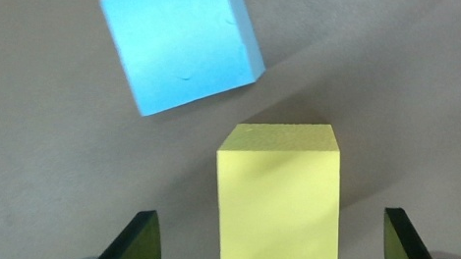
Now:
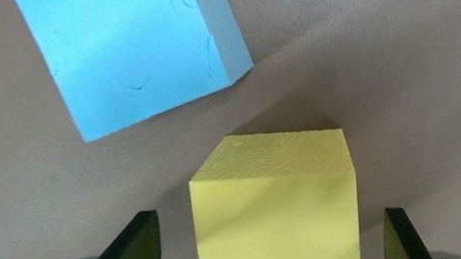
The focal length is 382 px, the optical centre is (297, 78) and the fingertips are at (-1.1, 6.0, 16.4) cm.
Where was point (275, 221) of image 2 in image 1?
[278, 185]
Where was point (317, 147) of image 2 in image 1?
[312, 135]
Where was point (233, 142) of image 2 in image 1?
[245, 128]
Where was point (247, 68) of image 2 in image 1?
[262, 70]
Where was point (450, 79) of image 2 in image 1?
[417, 92]
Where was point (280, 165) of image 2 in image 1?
[284, 144]
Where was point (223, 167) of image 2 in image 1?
[241, 143]
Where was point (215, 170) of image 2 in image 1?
[236, 144]
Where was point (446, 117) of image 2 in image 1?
[413, 120]
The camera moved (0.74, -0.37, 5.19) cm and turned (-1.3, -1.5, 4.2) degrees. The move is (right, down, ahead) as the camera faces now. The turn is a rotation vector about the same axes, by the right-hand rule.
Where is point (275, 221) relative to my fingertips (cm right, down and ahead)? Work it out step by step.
In image 1: (278, 185)
Lens distortion: small
Corrected for the turn = (278, 185) rotated by (1.3, 1.5, -4.2) degrees = (296, 176)
Disparity in y = 176 − 221 = -45 px
Pixels from centre = 176 − 78 = 98 px
Depth = (focal length × move down − pixels from centre × move ahead) / disparity = (382 × (-0.37) − 98 × 5.19) / (-45) = (-141.34 − 508.62) / (-45) = -649.96 / (-45) = 14.4 cm
Right of the camera = (x − centre x) × depth / focal length = (275 − 297) × 14.4 / 382 = -0.8 cm
Down from the camera = (y − centre y) × depth / focal length = (221 − 78) × 14.4 / 382 = 5.4 cm
From the fingertips = (right, down, depth) − fingertips = (-0.8, 5.4, 14.4) − (-1.1, 6.0, 16.4) = (0.3, -0.6, -2.0) cm
Would closing now pinch that exact spot? yes
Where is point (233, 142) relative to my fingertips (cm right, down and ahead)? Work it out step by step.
In image 1: (245, 128)
Lens distortion: small
Corrected for the turn = (245, 128) rotated by (1.3, 1.5, -4.2) degrees = (259, 122)
Disparity in x = 259 − 233 = 26 px
Pixels from centre = 259 − 297 = -38 px
Depth = (focal length × move right − pixels from centre × move ahead) / disparity = (382 × 0.74 − (-38) × 5.19) / 26 = (282.68 − (-197.22)) / 26 = 479.9 / 26 = 18.5 cm
Right of the camera = (x − centre x) × depth / focal length = (233 − 297) × 18.5 / 382 = -3.1 cm
Down from the camera = (y − centre y) × depth / focal length = (142 − 78) × 18.5 / 382 = 3.1 cm
From the fingertips = (right, down, depth) − fingertips = (-3.1, 3.1, 18.5) − (-1.1, 6.0, 16.4) = (-2.0, -2.9, 2.1) cm
Would closing now pinch that exact spot? no
